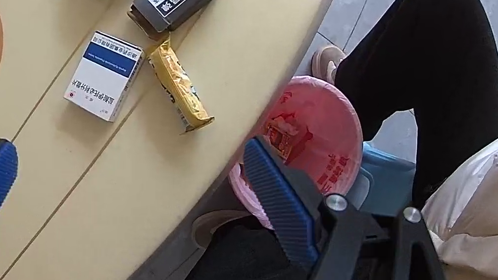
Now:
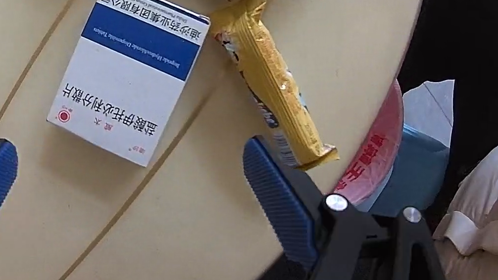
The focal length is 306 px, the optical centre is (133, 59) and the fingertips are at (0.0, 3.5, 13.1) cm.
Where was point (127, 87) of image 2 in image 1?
[101, 81]
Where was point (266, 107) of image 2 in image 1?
[168, 91]
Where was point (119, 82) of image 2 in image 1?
[98, 78]
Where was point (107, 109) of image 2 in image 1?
[91, 91]
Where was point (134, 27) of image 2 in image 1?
[106, 53]
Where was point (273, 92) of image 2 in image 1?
[170, 83]
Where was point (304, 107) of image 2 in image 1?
[193, 93]
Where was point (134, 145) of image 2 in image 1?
[103, 109]
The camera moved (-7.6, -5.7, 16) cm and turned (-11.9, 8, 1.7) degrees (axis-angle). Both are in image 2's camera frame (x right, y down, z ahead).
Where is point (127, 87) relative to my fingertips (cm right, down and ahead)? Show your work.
Same point in image 1: (101, 81)
Lens distortion: small
Corrected for the turn = (101, 81) rotated by (11.9, -8, -1.7) degrees = (56, 18)
Shift in x = 56 - 127 = -71 px
Pixels from centre = 56 - 133 = -77 px
Depth = (focal length × move right - pixels from centre × move ahead) / shift = (306 × (-7.6) - (-77) × 16) / (-71) = (-2325.6 - (-1232)) / (-71) = -1093.6 / (-71) = 15.4 cm
Right of the camera = (x - centre x) × depth / focal length = (127 - 133) × 15.4 / 306 = -0.3 cm
Down from the camera = (y - centre y) × depth / focal length = (87 - 59) × 15.4 / 306 = 1.4 cm
Offset = (right, down, depth) - fingertips = (-0.3, 1.4, 15.4) - (0.0, 3.5, 13.1) = (-0.3, -2.1, 2.3) cm
Between the fingers? no
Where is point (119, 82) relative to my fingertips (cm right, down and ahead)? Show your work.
Same point in image 1: (98, 78)
Lens distortion: small
Corrected for the turn = (98, 78) rotated by (11.9, -8, -1.7) degrees = (53, 15)
Shift in y = 15 - 82 = -67 px
Pixels from centre = 15 - 59 = -44 px
Depth = (focal length × move down - pixels from centre × move ahead) / shift = (306 × (-5.7) - (-44) × 16) / (-67) = (-1744.2 - (-704)) / (-67) = -1040.2 / (-67) = 15.5 cm
Right of the camera = (x - centre x) × depth / focal length = (119 - 133) × 15.5 / 306 = -0.7 cm
Down from the camera = (y - centre y) × depth / focal length = (82 - 59) × 15.5 / 306 = 1.2 cm
Offset = (right, down, depth) - fingertips = (-0.7, 1.2, 15.5) - (0.0, 3.5, 13.1) = (-0.7, -2.3, 2.4) cm
Between the fingers? no
